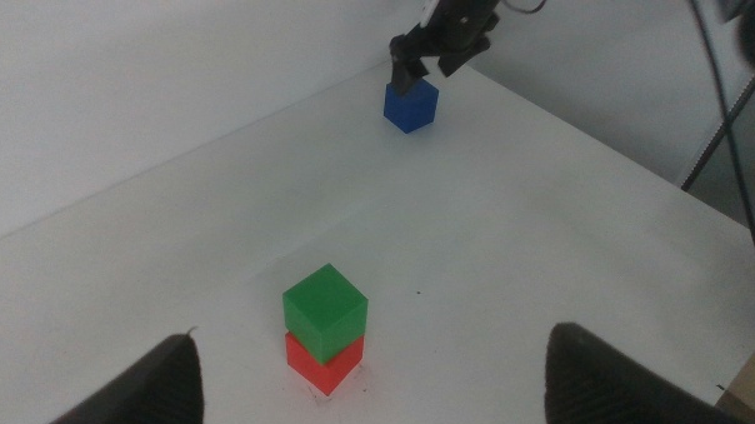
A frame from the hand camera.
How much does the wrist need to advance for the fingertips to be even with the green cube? 11.7 in
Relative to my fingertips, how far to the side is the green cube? left 1.2 in
